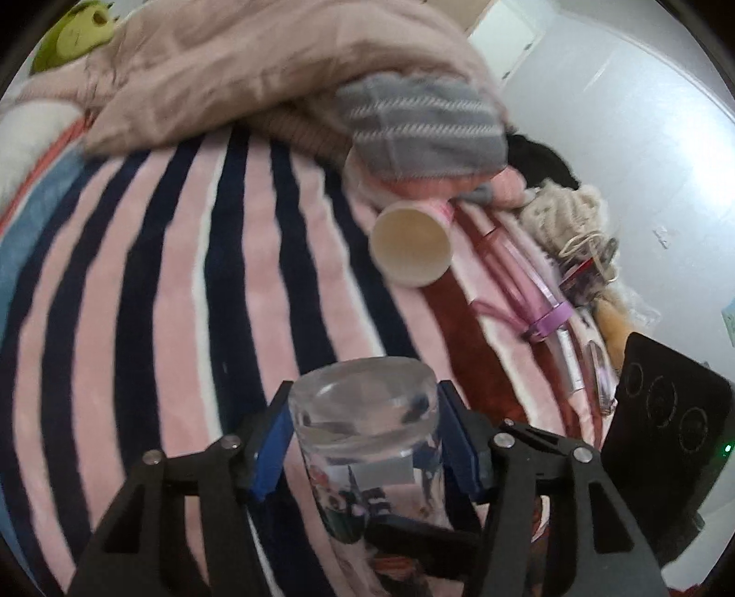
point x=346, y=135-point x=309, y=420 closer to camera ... point x=309, y=420
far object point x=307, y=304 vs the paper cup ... the paper cup
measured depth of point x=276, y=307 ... 0.216 metres
